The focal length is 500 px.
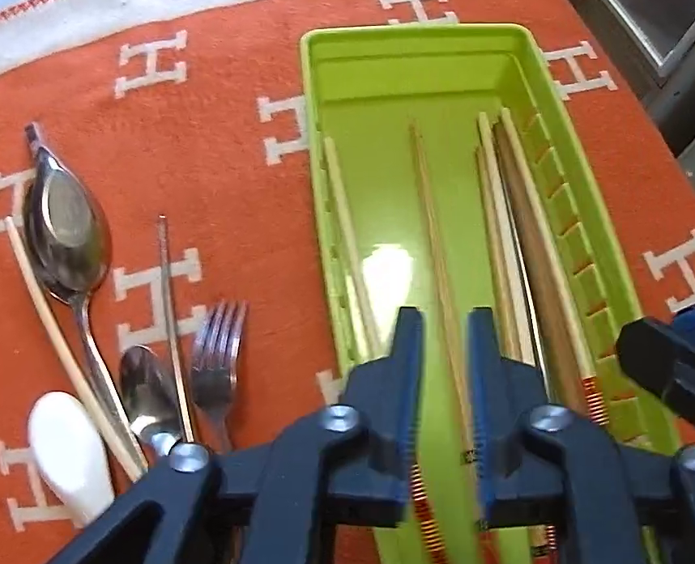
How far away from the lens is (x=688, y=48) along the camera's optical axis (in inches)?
19.60

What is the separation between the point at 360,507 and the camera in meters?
0.076

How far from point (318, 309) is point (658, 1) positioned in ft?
2.173

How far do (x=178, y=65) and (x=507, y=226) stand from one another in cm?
21.0

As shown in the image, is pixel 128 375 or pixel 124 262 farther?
pixel 124 262

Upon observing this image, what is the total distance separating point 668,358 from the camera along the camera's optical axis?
0.371 ft

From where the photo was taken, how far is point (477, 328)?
0.112 meters

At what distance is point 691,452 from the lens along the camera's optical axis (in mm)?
63

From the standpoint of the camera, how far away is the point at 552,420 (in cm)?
7.7

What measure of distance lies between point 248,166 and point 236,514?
0.646 ft

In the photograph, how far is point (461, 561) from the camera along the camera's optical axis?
7.21 inches

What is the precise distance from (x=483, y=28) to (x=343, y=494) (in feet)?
0.746

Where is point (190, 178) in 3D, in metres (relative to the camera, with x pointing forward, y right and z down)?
(0.243, -0.081, -0.049)

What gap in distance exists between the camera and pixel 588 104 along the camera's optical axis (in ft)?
0.860

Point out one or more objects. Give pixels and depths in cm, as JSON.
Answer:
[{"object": "large spoon", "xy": [67, 229], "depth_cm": 21.3}, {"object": "light chopstick", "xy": [436, 235], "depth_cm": 23.0}, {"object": "loose chopstick", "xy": [54, 325], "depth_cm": 20.5}, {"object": "fork", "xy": [216, 349], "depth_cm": 20.0}, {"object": "white spoon", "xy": [67, 459], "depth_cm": 18.3}, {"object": "green tray", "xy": [411, 38], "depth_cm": 22.3}]

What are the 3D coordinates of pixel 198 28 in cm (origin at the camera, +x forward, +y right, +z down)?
(27.7, -10.1, -15.2)

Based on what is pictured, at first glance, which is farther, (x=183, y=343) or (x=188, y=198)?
(x=188, y=198)

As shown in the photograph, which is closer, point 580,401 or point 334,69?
point 580,401
